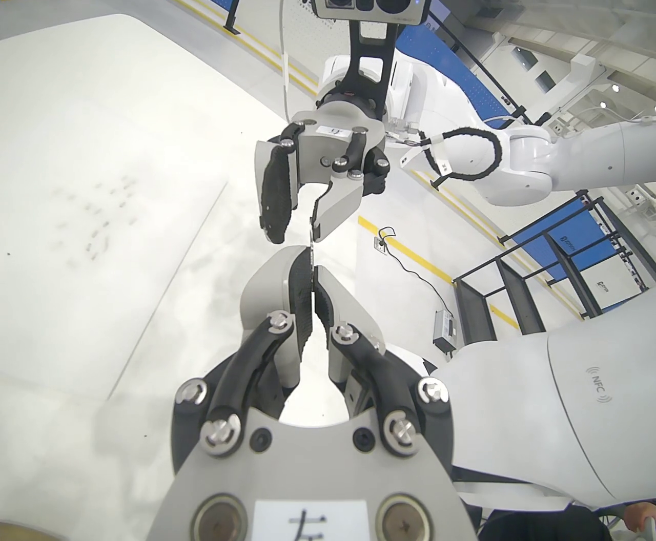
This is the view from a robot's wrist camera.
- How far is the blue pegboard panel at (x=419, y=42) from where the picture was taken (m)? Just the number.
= 2.175
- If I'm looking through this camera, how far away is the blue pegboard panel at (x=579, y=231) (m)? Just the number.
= 3.025
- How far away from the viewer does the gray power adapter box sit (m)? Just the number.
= 1.646
